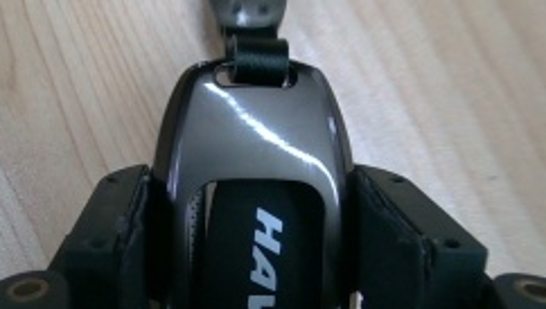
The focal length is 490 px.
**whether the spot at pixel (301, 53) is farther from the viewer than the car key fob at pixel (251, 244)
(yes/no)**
yes

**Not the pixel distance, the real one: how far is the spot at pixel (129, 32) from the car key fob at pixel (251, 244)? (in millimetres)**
76 millimetres

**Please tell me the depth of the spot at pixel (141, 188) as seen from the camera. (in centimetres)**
8.4 centimetres

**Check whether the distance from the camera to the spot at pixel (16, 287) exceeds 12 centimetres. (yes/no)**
no

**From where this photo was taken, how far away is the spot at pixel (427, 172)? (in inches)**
5.4 inches

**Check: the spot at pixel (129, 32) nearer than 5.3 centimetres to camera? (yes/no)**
no

